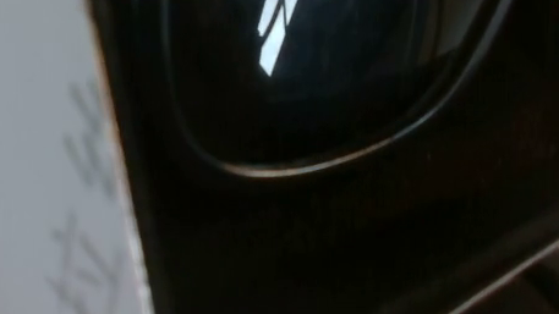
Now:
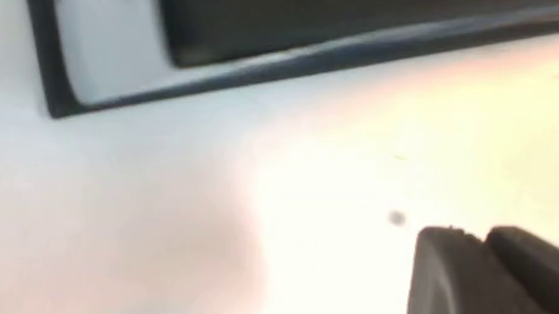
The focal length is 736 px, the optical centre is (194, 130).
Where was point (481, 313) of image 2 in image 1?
on the gripper
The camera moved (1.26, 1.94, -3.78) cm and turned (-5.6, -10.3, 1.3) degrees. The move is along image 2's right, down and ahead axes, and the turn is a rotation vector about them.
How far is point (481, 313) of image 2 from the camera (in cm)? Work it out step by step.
In image 1: it moves with the camera, so can't triangulate
Depth ≈ 8.3 cm
